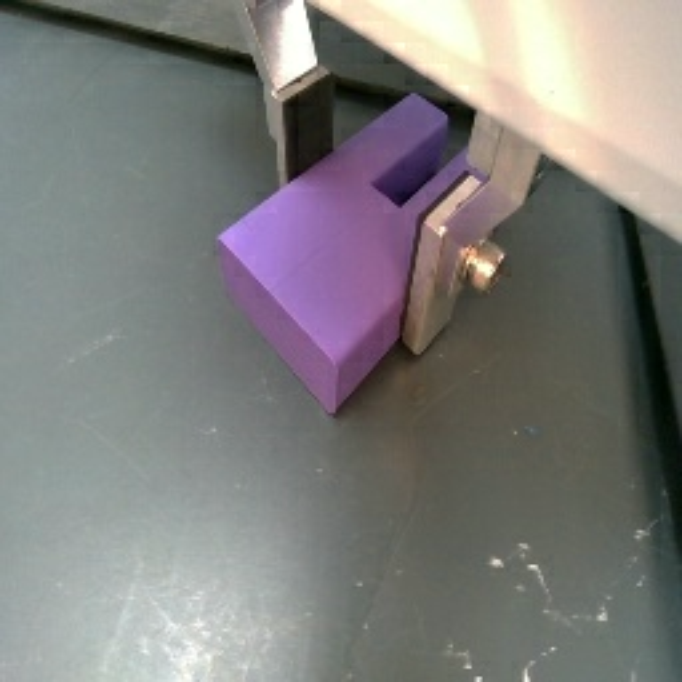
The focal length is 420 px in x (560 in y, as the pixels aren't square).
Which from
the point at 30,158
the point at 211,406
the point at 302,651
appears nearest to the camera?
the point at 302,651

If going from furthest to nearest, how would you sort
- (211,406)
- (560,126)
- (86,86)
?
(86,86) > (211,406) > (560,126)

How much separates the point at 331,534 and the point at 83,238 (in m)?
0.12

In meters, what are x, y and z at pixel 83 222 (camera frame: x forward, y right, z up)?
(0.157, -0.094, 0.035)

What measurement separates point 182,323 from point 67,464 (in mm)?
45

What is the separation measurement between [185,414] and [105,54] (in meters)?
0.17

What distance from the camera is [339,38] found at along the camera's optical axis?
19.8 centimetres

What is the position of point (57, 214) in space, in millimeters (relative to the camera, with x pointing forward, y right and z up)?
(158, -105, 37)

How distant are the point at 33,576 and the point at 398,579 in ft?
0.29

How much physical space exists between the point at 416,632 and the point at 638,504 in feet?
0.23

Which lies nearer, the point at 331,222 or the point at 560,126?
the point at 560,126

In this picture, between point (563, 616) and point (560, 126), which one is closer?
point (560, 126)

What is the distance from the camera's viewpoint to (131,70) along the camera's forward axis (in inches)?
8.19

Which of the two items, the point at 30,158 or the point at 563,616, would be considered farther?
the point at 30,158

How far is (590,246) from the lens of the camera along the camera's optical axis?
0.544 feet

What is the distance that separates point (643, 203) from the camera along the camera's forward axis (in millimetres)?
65

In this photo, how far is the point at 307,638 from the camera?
9.7cm

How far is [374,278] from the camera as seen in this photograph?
12.6 centimetres

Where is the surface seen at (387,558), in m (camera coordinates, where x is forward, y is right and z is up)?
(0.107, 0.014, -0.041)

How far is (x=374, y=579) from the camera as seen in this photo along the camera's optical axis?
0.10m

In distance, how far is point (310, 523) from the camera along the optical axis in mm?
110

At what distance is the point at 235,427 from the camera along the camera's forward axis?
0.12m
